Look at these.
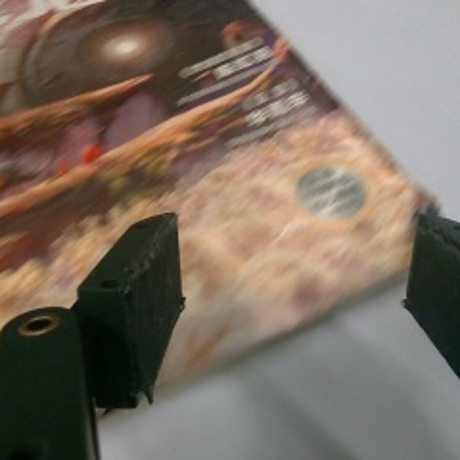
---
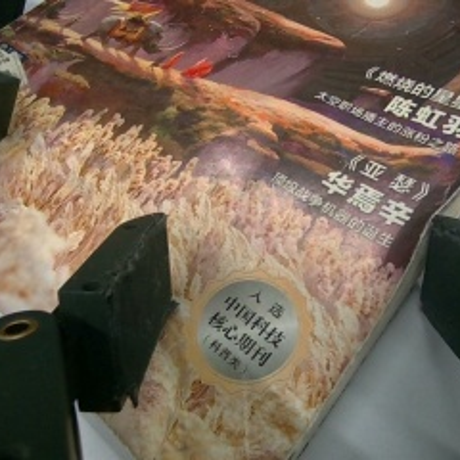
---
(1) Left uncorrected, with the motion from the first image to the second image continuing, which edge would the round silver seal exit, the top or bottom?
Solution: Bottom
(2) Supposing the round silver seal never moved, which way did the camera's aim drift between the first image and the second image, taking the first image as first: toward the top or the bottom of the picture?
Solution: The top
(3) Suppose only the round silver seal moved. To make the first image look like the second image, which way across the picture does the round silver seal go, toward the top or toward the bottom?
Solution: Toward the bottom
